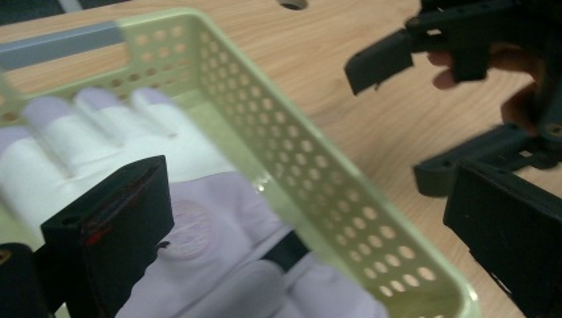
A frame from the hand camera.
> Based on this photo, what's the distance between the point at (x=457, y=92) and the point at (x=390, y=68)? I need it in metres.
That's roughly 0.270 metres.
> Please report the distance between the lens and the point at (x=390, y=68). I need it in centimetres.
17.5 centimetres or so.
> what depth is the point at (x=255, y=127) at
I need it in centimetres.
Maybe 24.3 centimetres.
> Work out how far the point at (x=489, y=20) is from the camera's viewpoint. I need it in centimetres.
Roughly 14.5 centimetres from the viewpoint.
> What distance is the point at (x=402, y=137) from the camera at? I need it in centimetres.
About 31.7 centimetres.
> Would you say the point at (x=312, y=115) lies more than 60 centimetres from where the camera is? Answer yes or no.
no
